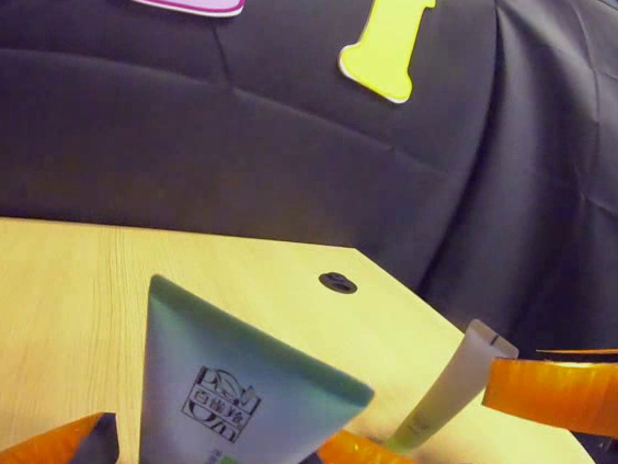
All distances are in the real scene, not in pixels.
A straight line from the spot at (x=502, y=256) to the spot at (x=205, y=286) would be 25.5 inches long.
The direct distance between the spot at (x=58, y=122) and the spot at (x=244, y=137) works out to 8.7 inches.
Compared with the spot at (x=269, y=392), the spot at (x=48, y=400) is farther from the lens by 3.1 inches.
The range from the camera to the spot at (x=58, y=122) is 11.5 inches.
